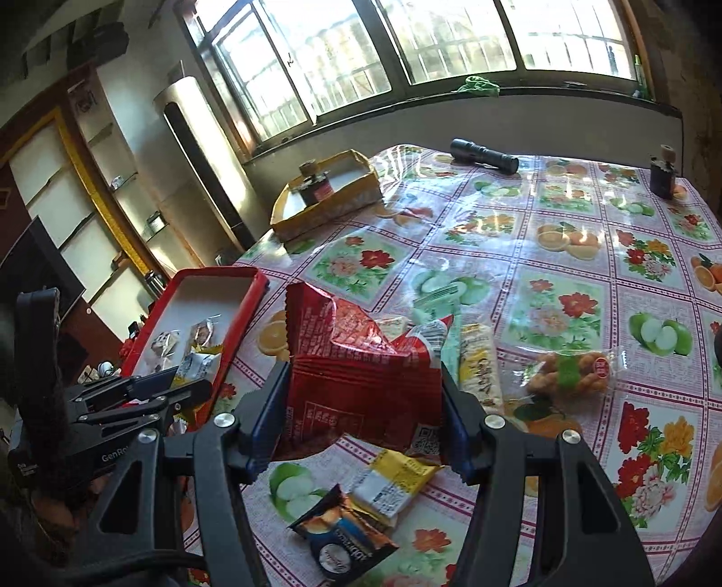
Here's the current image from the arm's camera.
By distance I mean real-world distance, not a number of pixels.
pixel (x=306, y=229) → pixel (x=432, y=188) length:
217 mm.
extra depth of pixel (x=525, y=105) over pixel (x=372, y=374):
666 mm.
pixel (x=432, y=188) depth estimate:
425 mm.
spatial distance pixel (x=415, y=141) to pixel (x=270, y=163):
1108 mm.
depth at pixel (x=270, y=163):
1766 mm.
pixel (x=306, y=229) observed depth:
422 mm.
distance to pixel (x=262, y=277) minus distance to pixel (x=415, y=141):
-836 mm.
